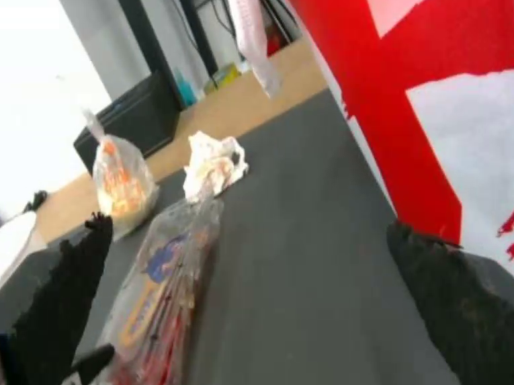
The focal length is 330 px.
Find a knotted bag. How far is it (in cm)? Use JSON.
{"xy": [119, 181], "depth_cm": 49.6}
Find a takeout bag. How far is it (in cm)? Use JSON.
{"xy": [422, 87], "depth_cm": 14.1}
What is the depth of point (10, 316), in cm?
7.9
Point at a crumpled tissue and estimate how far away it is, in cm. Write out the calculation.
Location: (212, 163)
Edges: (186, 165), (243, 175)
Span in the image = √((243 − 186)² + (175 − 165)²) = 58 px
Real span ≈ 8.3 cm
Distance = focal length × real span ÷ span in the image = 330 × 8.3 ÷ 58 = 47.2 cm
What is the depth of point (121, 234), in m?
0.513
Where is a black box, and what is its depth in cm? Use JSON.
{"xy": [133, 121], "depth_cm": 68.9}
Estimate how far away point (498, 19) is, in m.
0.112
